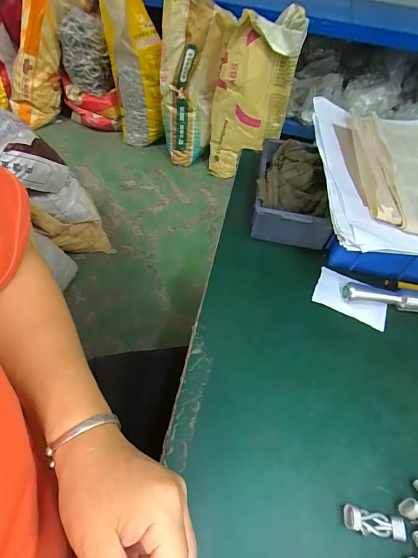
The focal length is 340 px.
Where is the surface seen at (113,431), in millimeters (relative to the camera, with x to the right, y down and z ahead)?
(-65, 104, 229)

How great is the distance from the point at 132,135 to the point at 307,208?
1635 mm

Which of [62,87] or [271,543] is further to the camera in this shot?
[62,87]

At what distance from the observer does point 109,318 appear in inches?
46.45

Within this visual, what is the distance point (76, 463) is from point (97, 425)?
25mm

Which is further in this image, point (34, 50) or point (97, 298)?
point (34, 50)

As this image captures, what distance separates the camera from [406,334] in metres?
0.37

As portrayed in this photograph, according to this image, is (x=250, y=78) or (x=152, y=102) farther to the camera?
(x=152, y=102)

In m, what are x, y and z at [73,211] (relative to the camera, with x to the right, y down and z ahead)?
(-0.488, -0.242, 1.204)

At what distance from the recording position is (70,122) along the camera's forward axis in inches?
79.39

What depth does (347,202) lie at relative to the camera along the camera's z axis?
1.079 feet

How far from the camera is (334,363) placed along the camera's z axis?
0.34 m

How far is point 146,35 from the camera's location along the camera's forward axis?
64.44 inches

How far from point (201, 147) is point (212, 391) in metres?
1.50

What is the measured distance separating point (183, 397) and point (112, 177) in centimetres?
152.4

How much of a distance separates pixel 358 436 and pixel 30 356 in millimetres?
279

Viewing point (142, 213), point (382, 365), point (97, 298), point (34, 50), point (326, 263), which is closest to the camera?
point (382, 365)

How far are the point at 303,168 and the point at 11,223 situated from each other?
31.7cm

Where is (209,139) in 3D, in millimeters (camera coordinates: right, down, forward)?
(-1, -649, 1595)

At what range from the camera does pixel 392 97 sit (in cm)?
145.2

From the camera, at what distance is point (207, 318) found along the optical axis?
355 mm

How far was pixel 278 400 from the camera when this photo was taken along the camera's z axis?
1.032 feet

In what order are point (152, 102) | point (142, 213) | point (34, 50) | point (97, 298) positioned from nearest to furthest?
point (97, 298) < point (142, 213) < point (152, 102) < point (34, 50)
